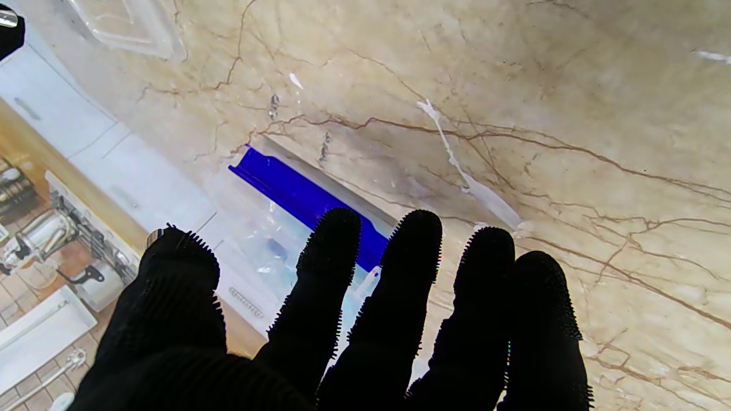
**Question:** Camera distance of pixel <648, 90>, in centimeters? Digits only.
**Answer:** 11.8

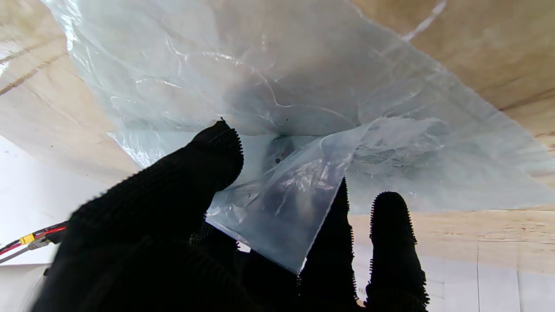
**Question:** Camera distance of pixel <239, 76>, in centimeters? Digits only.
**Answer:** 9.5

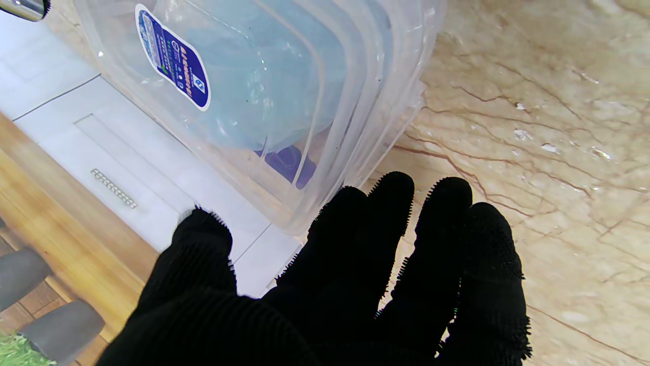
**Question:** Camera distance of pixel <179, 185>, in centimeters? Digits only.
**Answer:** 37.7

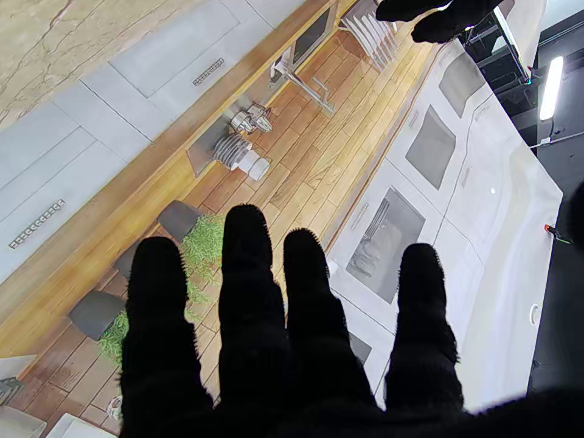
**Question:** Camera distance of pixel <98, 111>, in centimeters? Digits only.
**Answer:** 50.3

